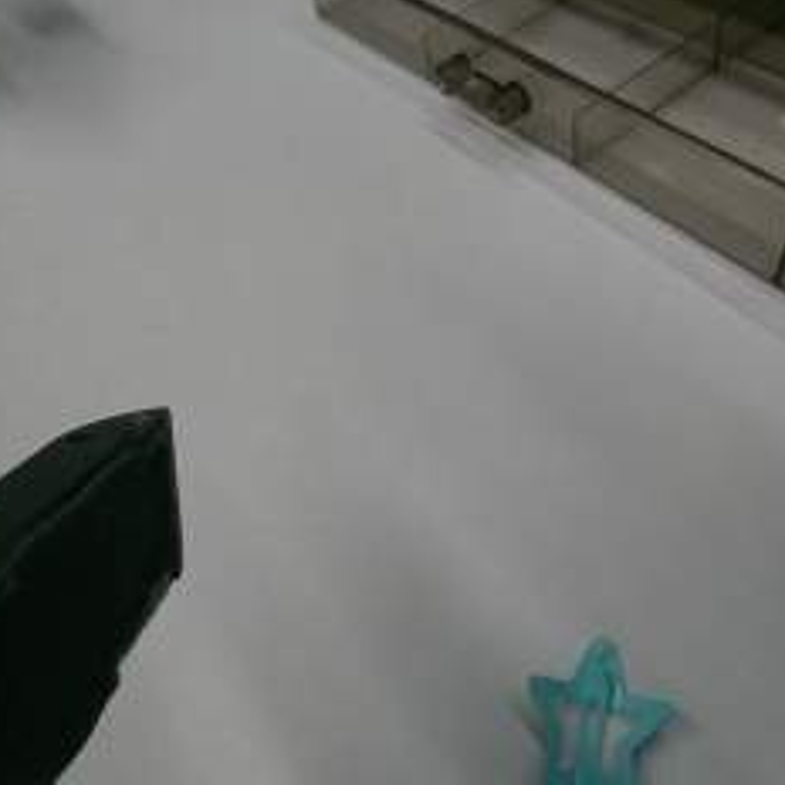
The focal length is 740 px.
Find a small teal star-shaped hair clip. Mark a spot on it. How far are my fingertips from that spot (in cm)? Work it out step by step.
Where the fingertips would meet: pixel (510, 421), depth ≈ 11.2 cm
Small teal star-shaped hair clip: pixel (593, 691), depth ≈ 13.6 cm
Forward = object depth - fingertip depth = 13.6 - 11.2 = 2.4 cm
Right of the fingertips ≈ 1.7 cm
Down from the fingertips ≈ 5.2 cm
Straight-line distance = √(forward² + right² + down²) = √(2.4² + 1.7² + 5.2²) = 6.0 cm
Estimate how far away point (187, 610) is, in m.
0.156
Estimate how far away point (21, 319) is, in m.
0.217
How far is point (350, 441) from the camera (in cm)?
17.7
